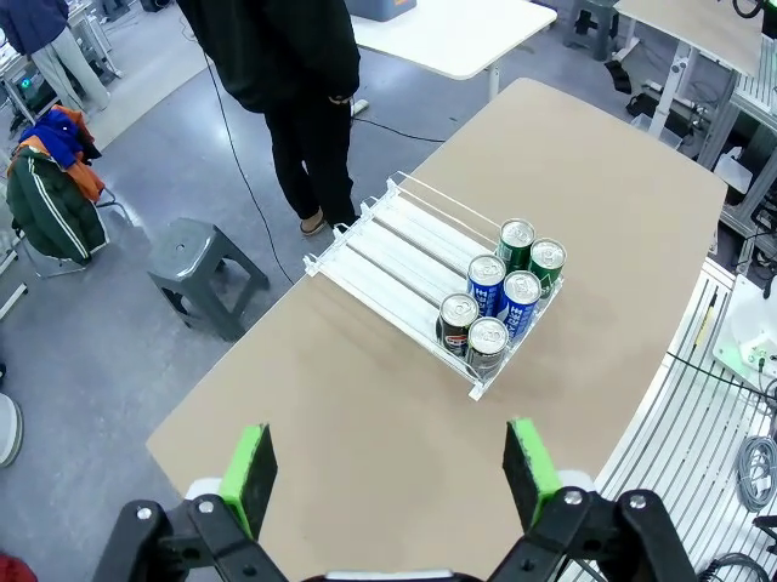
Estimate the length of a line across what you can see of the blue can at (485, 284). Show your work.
Actual span ≈ 4.6 cm
Opposite edges: (467, 283), (501, 286)
Apparent span = √((501 - 467)² + (286 - 283)²) = 34 px
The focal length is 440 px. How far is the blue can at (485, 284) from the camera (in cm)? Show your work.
Distance = focal length · actual span / apparent span = 440 · 4.6 / 34 = 59.5 cm
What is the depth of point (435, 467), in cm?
59.8
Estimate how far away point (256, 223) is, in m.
2.042
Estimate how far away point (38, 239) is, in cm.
165.1
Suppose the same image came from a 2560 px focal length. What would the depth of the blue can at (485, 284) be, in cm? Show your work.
Distance = focal length · actual span / apparent span = 2560 · 4.6 / 34 = 346.4 cm
